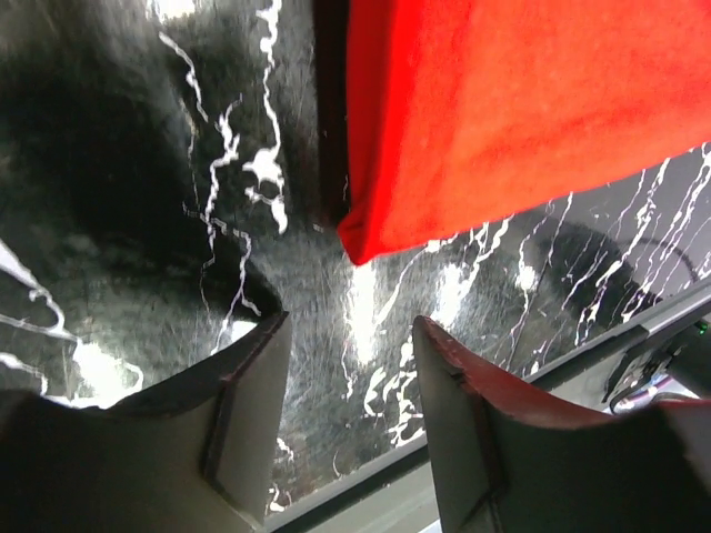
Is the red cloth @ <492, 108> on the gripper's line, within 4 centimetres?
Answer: no
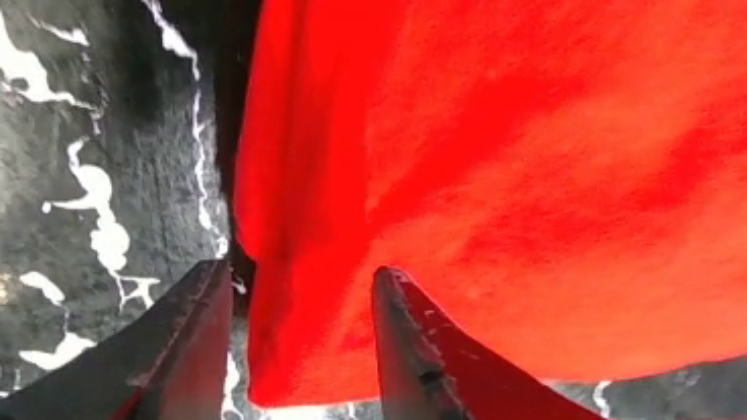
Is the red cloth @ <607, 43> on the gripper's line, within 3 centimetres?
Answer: no
